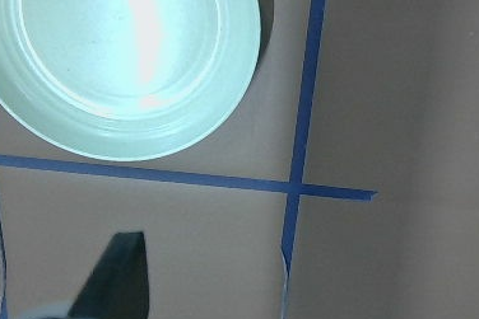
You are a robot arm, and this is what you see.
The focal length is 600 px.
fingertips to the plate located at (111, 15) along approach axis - 26 centimeters.
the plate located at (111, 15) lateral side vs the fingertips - Left.
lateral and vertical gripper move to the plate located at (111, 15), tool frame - 13 centimeters left, 4 centimeters up.
